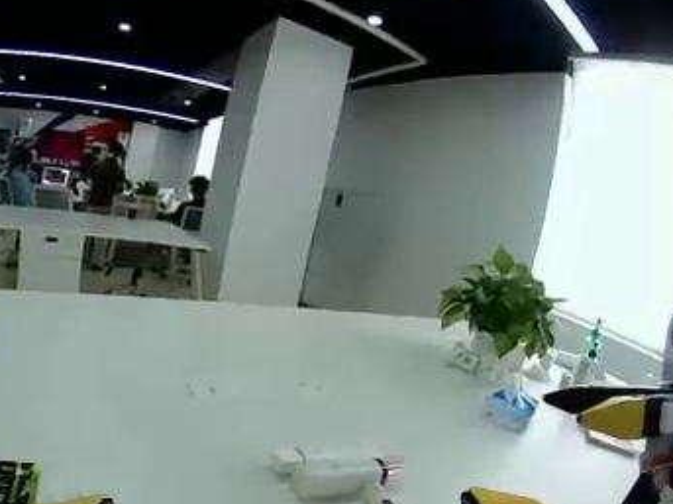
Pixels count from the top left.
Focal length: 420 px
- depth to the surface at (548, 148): 2456 mm
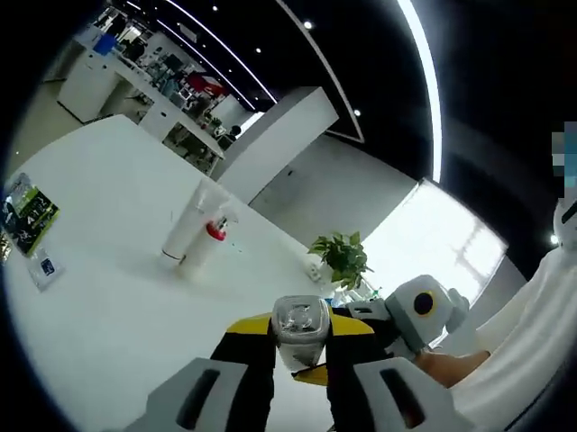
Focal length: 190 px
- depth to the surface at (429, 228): 2093 mm
